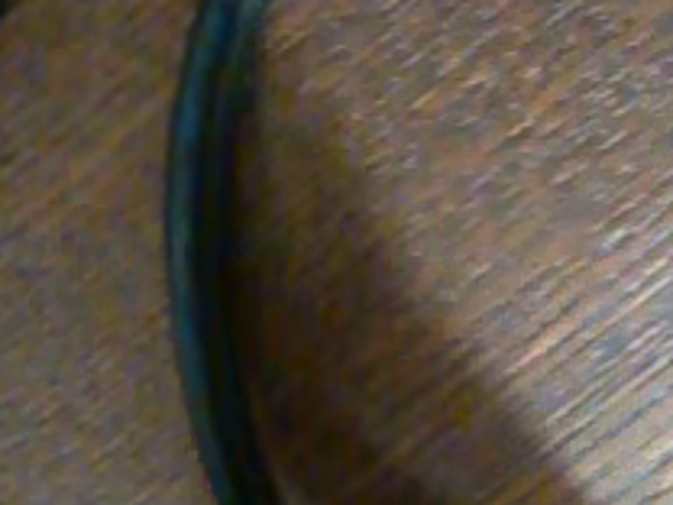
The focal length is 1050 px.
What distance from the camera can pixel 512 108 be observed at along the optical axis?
0.097 meters

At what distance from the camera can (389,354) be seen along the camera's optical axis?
0.331 ft

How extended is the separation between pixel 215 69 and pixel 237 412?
0.032 m

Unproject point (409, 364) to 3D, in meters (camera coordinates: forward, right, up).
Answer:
(0.101, 0.007, -0.011)

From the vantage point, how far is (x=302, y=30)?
3.82 inches

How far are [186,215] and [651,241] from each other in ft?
0.142

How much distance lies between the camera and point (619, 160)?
0.097 m

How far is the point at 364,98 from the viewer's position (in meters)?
0.097

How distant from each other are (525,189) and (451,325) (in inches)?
0.58

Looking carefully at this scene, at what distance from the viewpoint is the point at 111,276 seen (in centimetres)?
10.2

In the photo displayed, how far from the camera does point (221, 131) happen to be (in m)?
0.097

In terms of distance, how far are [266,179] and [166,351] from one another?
19 mm

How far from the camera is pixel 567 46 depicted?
9.6 cm

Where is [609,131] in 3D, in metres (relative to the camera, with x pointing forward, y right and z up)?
(0.096, 0.026, 0.011)

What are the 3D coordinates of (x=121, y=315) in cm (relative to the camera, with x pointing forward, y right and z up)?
(10.2, -2.0, -0.6)

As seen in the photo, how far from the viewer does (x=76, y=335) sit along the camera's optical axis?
10.3 centimetres

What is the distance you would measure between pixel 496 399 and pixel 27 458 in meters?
0.046
